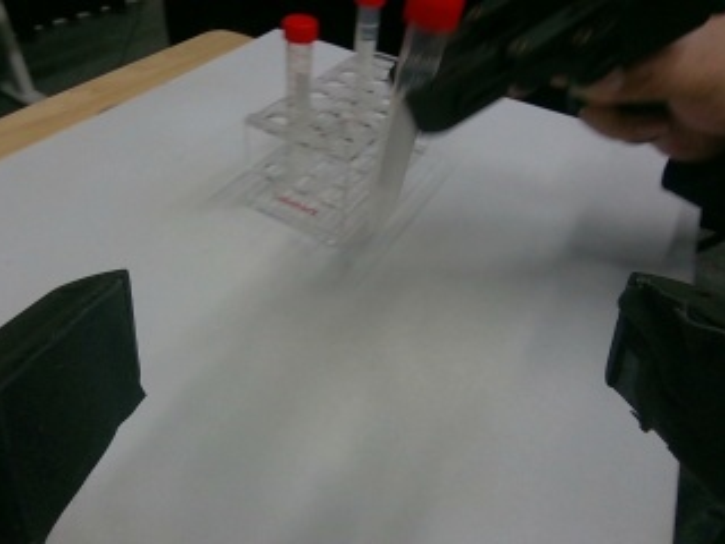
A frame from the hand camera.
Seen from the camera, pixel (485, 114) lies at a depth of 516 millimeters.
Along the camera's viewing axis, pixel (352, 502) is 225 millimeters out.
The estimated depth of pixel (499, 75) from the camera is 202 millimeters.
